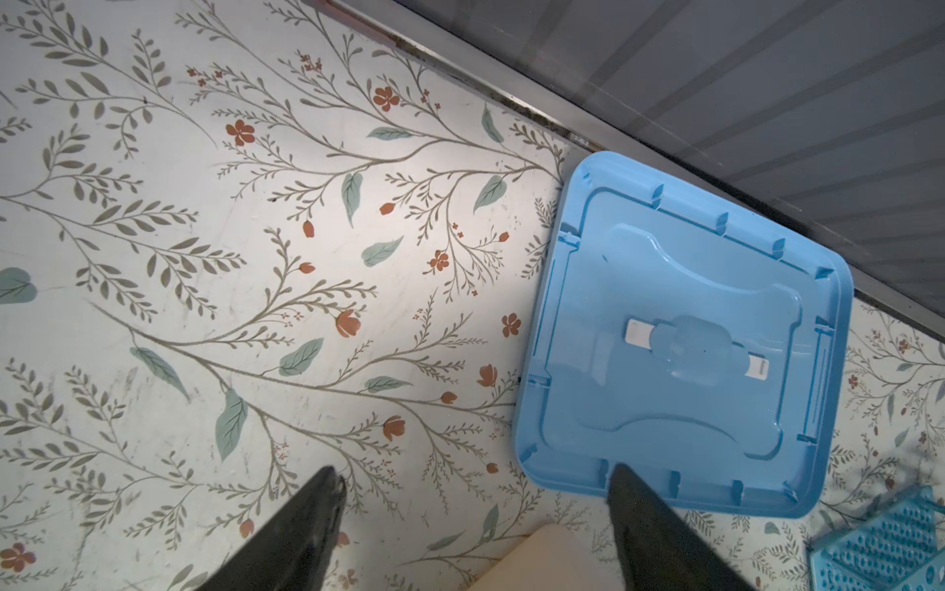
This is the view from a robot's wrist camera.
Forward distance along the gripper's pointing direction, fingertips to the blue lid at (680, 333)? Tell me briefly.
The blue lid at (680, 333): 18.3 cm.
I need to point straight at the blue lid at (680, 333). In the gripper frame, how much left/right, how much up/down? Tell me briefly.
The gripper should go 18.5 cm right and 7.1 cm down.
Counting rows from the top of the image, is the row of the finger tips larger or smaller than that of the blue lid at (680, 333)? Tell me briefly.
The row number is larger for the finger tips.
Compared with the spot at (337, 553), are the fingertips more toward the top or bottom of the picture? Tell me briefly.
The fingertips are closer to the top edge than the spot at (337, 553).
